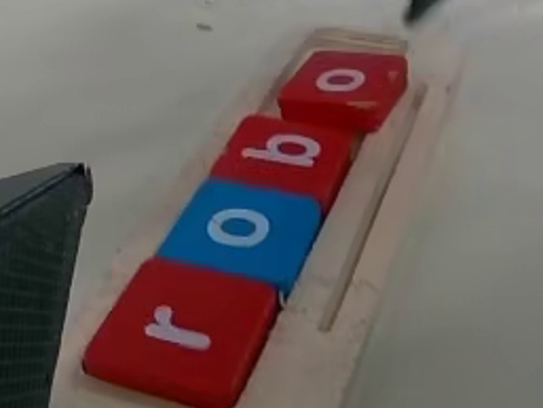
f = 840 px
Given the point at <362, 381> and the point at <197, 163>, return the one closer to the camera.
=> The point at <362, 381>.
What's the distance between the point at <138, 182> and the point at <434, 104>?
=> About 9.5 cm.
Which lies at the greater depth: the point at <434, 104> or the wooden tray at pixel <377, 269>?
=> The point at <434, 104>.
hey which is further back, the point at <277, 383> or the point at <138, 182>
=> The point at <138, 182>.
How far does the point at <398, 178> lie from the point of view of this shot?
=> About 23.2 cm.
So how far away from us is the point at <197, 335> in this picture?
=> About 18.0 cm.
